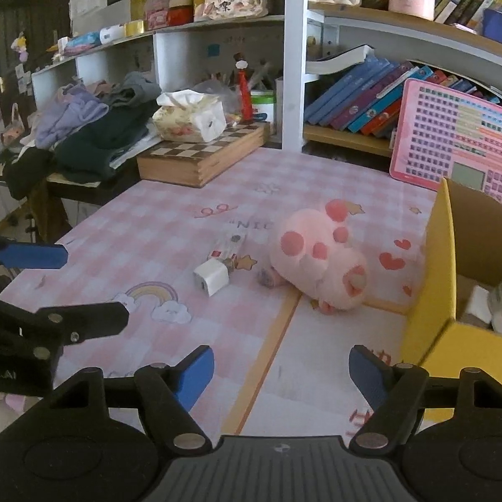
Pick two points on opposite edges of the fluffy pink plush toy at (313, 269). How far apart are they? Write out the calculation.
Physical size ≈ 10.3 cm
Edge pixels: (296, 212), (327, 313)
Size in pixels = √((327 - 296)² + (313 - 212)²) = 106 px
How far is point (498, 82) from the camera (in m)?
0.511
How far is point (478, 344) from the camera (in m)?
0.150
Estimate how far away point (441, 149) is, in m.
0.509
